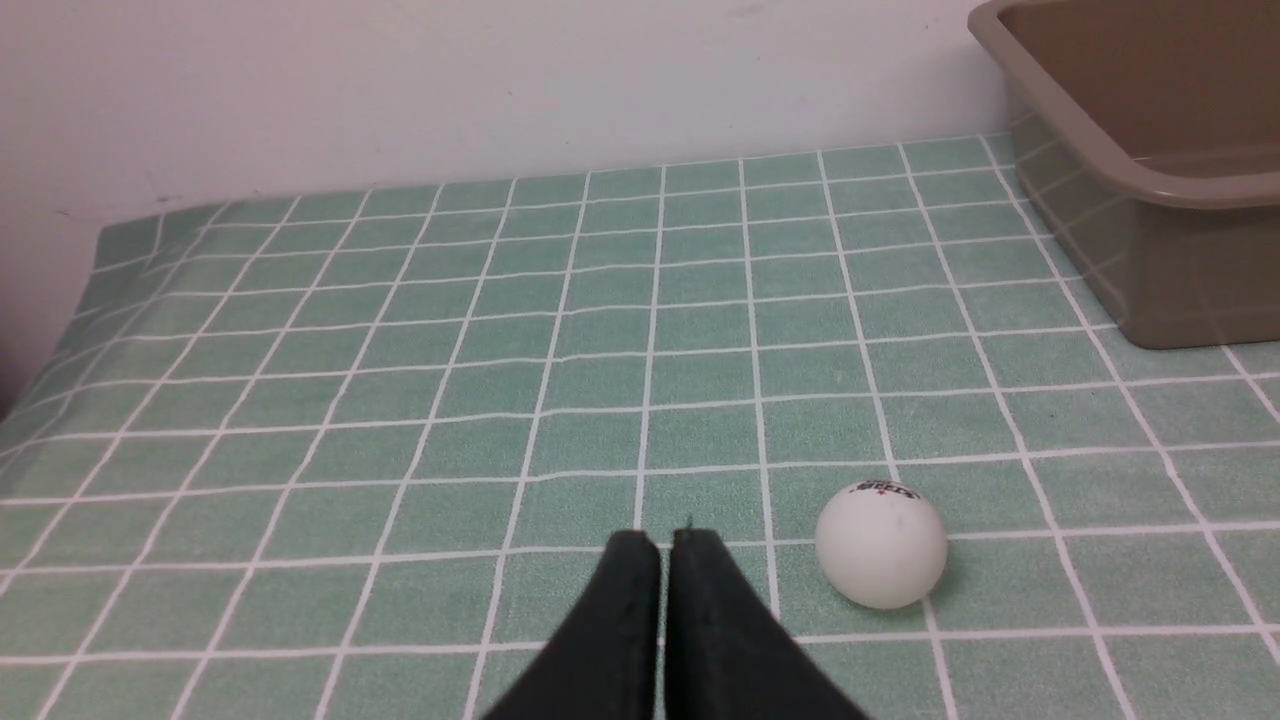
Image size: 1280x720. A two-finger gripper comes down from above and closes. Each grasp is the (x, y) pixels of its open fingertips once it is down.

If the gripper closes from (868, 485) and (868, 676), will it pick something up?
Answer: Yes

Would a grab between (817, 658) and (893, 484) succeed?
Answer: Yes

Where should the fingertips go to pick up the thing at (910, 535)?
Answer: [[751, 519], [1020, 620]]

